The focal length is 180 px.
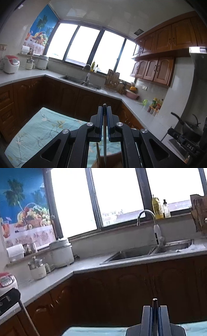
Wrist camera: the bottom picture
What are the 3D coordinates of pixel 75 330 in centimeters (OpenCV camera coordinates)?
(-12.8, 31.6, 68.2)

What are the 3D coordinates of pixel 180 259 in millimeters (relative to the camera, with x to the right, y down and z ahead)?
(545, 51, 1179)

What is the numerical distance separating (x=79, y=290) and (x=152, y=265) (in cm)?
75.8

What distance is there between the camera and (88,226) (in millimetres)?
2360

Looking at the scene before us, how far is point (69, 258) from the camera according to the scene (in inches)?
81.64

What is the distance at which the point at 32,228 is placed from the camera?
2.173 m

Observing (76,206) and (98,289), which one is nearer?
(98,289)

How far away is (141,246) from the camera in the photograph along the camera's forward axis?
1.890 metres

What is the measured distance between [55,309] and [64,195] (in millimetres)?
1643

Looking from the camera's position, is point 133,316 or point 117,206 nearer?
point 133,316

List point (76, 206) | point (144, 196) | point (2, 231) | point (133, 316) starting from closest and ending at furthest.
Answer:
1. point (133, 316)
2. point (2, 231)
3. point (144, 196)
4. point (76, 206)

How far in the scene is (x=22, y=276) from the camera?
1.759 meters

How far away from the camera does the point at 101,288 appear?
5.104 feet

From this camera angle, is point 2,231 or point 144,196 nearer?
point 2,231

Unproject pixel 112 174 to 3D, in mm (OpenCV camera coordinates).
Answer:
(65, -961, 2062)

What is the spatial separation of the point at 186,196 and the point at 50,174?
1.949 metres

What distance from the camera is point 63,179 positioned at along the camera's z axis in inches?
93.80

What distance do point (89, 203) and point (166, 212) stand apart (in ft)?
3.381

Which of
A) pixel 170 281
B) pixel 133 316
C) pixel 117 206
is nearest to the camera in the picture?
pixel 170 281

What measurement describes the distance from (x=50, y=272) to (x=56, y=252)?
26.5cm

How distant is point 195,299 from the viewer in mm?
1190

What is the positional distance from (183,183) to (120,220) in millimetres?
868

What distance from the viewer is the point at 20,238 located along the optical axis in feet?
6.502
